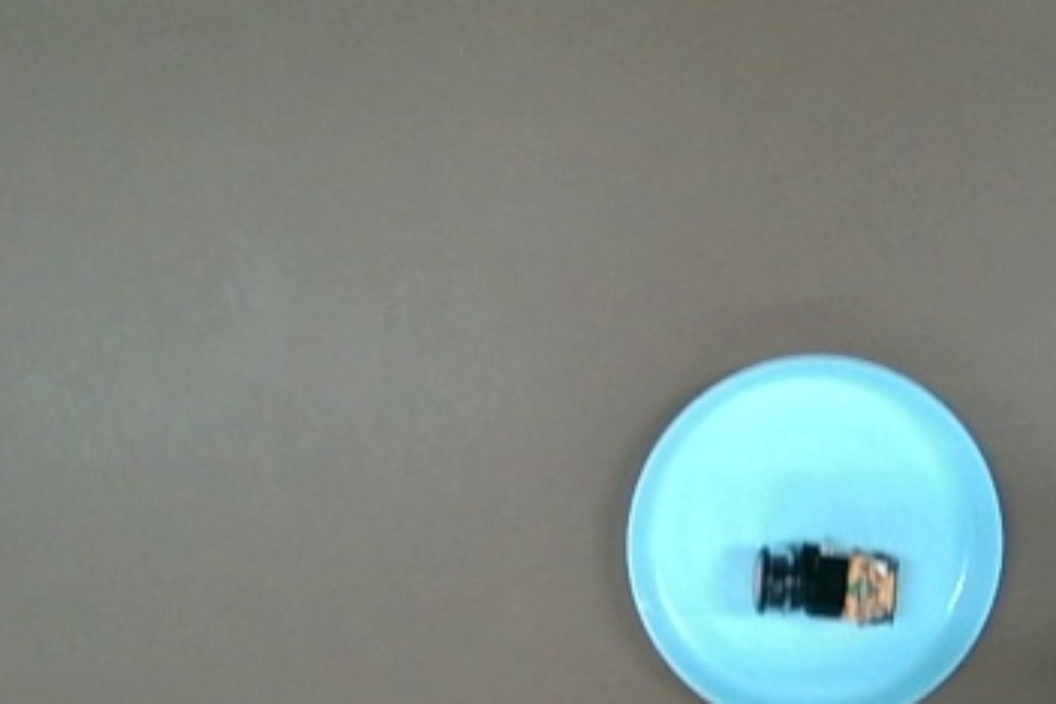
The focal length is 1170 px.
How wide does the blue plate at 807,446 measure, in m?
0.188 metres
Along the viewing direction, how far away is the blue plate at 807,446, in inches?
23.2 inches
